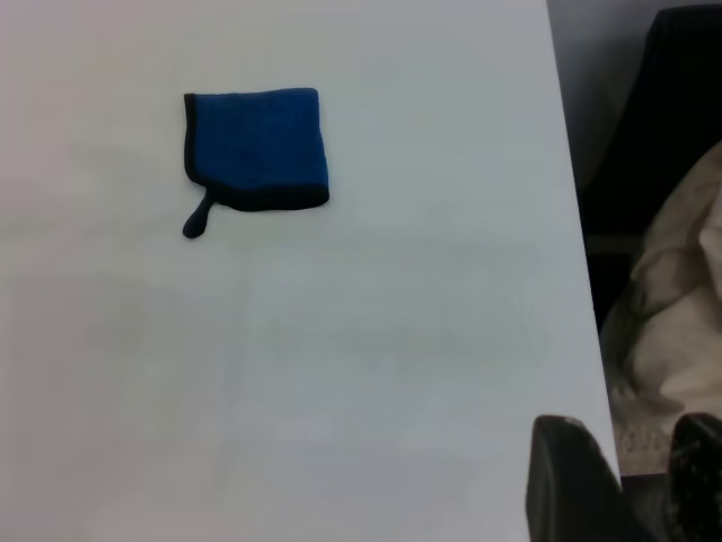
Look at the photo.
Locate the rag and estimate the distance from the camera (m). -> (261, 148), 0.568m
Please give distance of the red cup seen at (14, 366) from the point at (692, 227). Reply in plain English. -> I can't spot any red cup.
